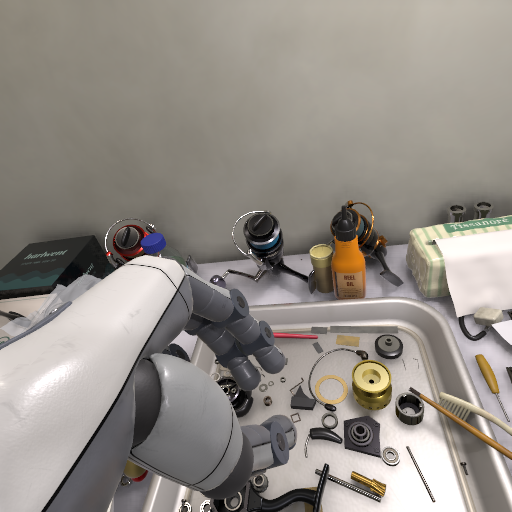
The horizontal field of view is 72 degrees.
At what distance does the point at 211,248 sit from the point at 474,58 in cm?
48.6

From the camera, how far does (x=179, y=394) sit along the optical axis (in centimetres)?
9.3

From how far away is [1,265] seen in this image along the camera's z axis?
774mm

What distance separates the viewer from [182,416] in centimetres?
9.2

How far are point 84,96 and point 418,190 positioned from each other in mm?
531

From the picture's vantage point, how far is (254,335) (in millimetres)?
180

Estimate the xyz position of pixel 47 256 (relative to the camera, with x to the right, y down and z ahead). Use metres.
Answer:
(-0.379, 0.001, 0.638)

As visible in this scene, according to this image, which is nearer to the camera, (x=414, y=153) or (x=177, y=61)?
(x=177, y=61)

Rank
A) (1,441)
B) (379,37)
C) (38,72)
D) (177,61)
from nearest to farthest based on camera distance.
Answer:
(1,441), (379,37), (177,61), (38,72)

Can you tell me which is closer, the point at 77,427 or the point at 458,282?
the point at 77,427

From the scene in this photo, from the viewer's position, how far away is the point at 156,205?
2.061 ft

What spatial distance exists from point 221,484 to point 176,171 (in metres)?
0.532

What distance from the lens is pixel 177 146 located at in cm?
55.6

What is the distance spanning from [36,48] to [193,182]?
0.282 meters

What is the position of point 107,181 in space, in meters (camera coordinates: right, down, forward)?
(-0.259, -0.130, 0.611)

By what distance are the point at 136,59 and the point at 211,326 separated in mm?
454

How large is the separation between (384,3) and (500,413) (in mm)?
473

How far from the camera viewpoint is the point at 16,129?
0.573 metres

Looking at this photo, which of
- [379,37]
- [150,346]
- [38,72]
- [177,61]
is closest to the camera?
[150,346]

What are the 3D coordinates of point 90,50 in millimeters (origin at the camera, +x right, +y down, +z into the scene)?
(-230, -286, 488)

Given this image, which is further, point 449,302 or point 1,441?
point 449,302

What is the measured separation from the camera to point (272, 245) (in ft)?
1.644

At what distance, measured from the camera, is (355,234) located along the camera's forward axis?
46.5cm
